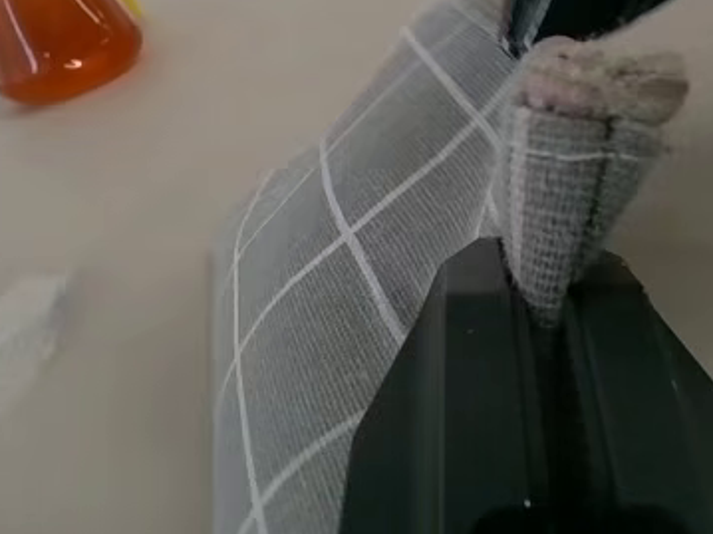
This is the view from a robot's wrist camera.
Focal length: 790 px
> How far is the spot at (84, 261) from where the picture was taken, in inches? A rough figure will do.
Around 14 in.
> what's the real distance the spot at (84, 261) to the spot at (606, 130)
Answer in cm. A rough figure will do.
Around 31 cm.
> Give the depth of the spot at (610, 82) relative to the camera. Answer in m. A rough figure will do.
Around 0.07 m.
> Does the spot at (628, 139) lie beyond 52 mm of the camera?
Yes.
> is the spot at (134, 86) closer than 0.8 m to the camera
Yes.
